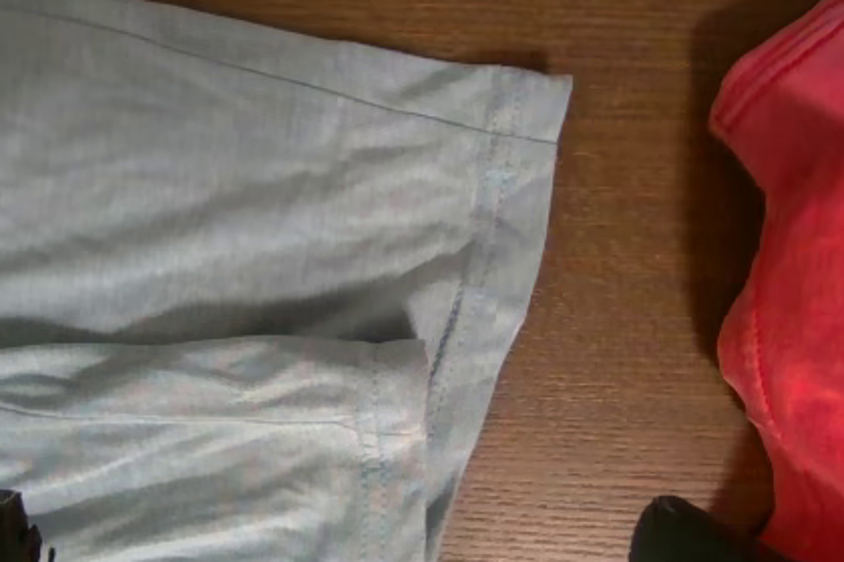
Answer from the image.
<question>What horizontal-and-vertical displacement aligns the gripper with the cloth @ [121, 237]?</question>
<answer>Left 67 mm / up 0 mm.</answer>
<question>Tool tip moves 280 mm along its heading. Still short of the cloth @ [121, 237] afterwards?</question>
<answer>Nope.</answer>
